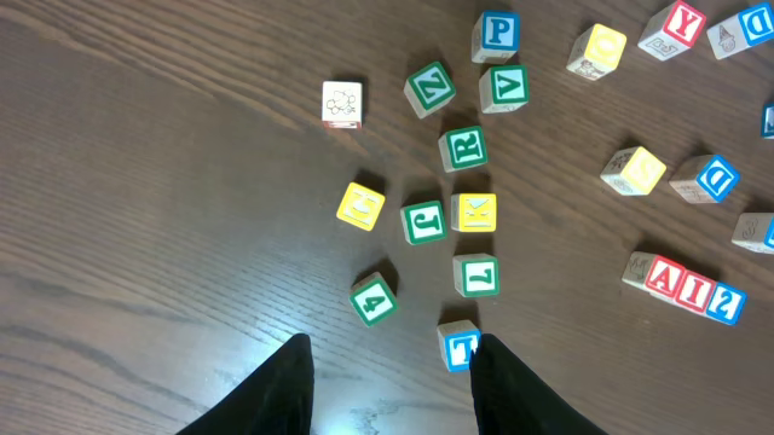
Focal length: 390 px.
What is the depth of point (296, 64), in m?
0.33
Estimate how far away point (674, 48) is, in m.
0.33
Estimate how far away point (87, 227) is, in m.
0.32
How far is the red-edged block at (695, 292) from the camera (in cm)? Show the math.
True span: about 3.0 cm
Edges: (688, 309), (702, 277)
Span in the image = sqrt((702 - 688)^2 + (309 - 277)^2) = 35 px
Depth = focal length * true span / span in the image = 390 * 3.0 / 35 = 33.4 cm
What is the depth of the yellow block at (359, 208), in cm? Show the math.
True span: about 3.0 cm
Edges: (353, 225), (368, 189)
Span in the image = sqrt((368 - 353)^2 + (225 - 189)^2) = 39 px
Depth = focal length * true span / span in the image = 390 * 3.0 / 39 = 30.0 cm
